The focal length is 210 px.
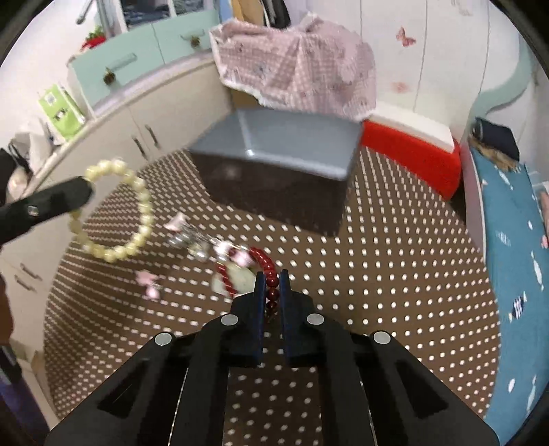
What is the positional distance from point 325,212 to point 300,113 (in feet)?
0.365

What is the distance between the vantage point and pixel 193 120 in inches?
32.82

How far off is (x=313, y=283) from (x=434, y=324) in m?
0.112

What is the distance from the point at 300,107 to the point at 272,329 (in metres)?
0.734

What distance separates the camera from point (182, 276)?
18.0 centimetres

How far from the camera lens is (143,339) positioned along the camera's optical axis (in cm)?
14.5

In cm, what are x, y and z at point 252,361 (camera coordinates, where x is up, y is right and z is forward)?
(-4.8, -0.7, 6.6)

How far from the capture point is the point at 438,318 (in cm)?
12.2

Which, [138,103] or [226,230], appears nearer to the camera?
[226,230]

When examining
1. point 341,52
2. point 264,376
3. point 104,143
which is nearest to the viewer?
point 264,376

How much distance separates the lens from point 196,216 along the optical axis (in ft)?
0.725

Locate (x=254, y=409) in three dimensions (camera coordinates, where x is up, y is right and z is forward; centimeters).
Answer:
(-12.6, -1.1, 10.9)

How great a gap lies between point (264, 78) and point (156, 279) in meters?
0.821

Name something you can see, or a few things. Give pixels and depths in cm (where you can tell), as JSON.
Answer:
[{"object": "dark red bead bracelet", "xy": [266, 262]}, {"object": "dotted tablecloth", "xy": [377, 274], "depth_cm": 15.6}, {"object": "pale green pendant", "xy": [236, 278], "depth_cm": 15.7}]

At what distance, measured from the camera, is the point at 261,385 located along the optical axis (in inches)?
4.71

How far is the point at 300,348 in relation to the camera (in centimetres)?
6.8

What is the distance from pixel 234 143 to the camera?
237 millimetres

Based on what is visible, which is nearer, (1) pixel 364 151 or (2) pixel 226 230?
(2) pixel 226 230
